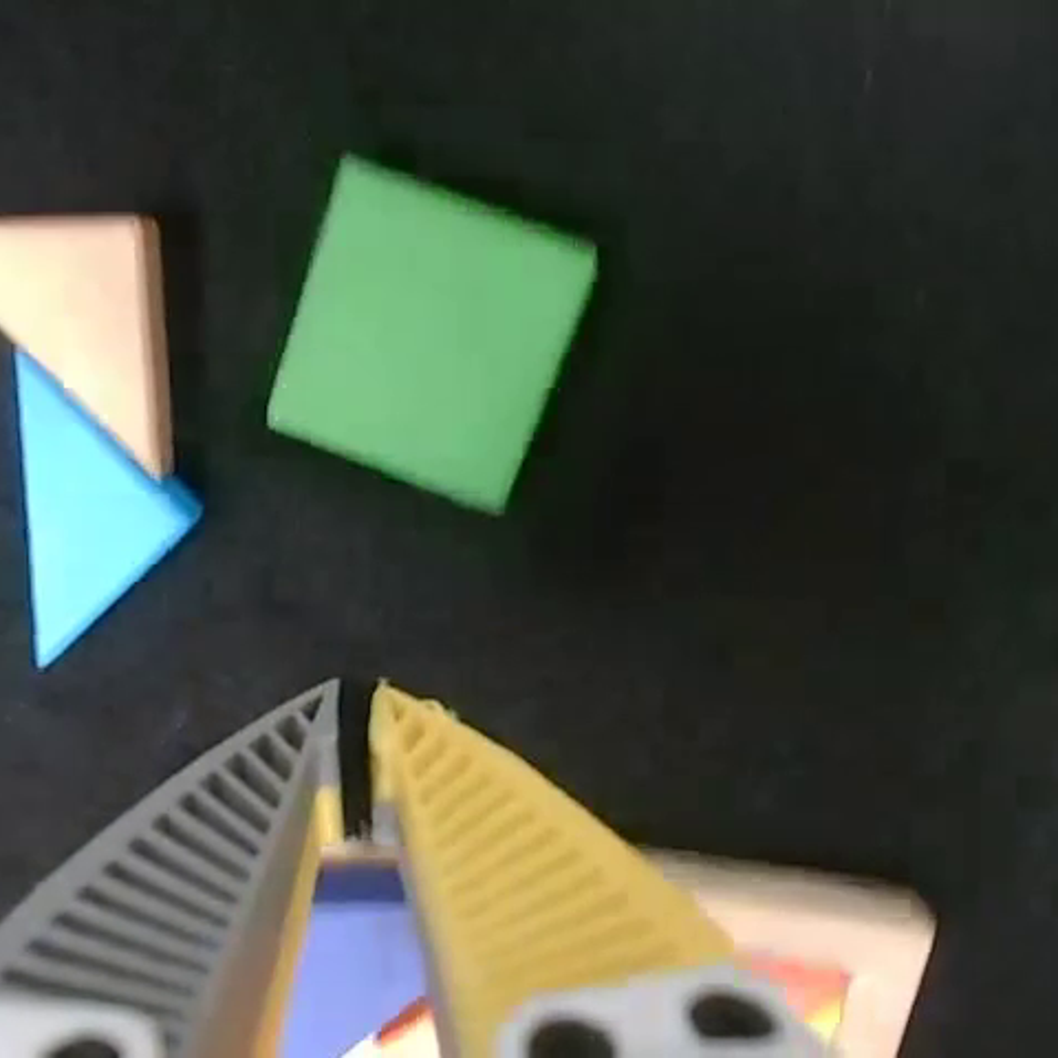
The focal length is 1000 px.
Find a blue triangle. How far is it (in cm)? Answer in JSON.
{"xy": [100, 523], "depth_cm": 13.0}
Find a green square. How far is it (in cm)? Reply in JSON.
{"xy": [439, 303], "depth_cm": 11.4}
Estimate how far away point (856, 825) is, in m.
0.147
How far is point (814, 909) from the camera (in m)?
0.149
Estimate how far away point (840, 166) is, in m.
0.113
